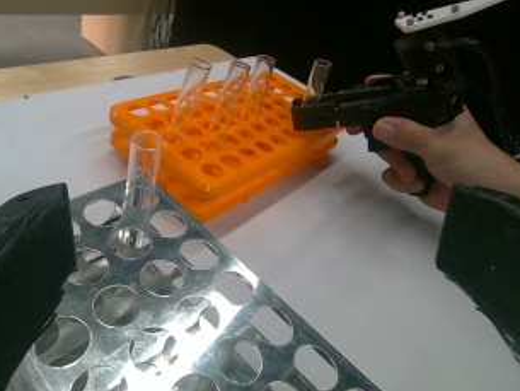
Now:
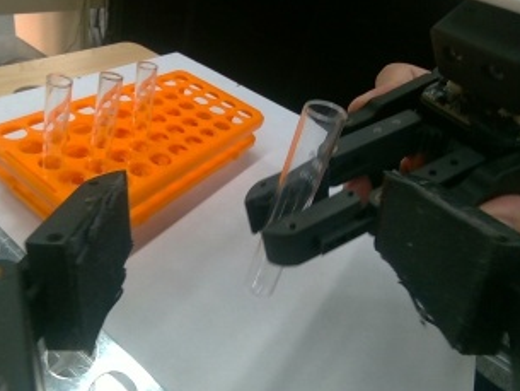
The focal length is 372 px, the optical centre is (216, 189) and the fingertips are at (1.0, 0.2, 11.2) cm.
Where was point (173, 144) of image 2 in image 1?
[273, 134]
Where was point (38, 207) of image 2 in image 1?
[161, 176]
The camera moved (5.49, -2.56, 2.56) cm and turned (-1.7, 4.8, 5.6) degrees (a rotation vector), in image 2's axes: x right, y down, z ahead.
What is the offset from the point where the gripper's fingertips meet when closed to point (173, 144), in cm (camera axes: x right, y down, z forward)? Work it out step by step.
In image 1: (273, 134)
Lens distortion: small
With the camera's turn undone = (273, 134) rotated by (1.7, -4.8, -5.6) degrees = (236, 119)
Disparity in x = 236 - 173 = 63 px
Pixels from centre = 236 - 216 = 20 px
Depth = (focal length · move right - pixels from centre · move ahead) / disparity = (372 · 5.49 - 20 · 2.56) / 63 = (2042.28 - 51.2) / 63 = 1991.08 / 63 = 31.6 cm
Right of the camera = (x - centre x) · depth / focal length = (173 - 216) · 31.6 / 372 = -3.7 cm
Down from the camera = (y - centre y) · depth / focal length = (144 - 189) · 31.6 / 372 = -3.8 cm
Offset = (right, down, depth) - fingertips = (-3.7, -3.8, 31.6) - (1.0, 0.2, 11.2) = (-4.7, -4.0, 20.4) cm
Between the fingers? no
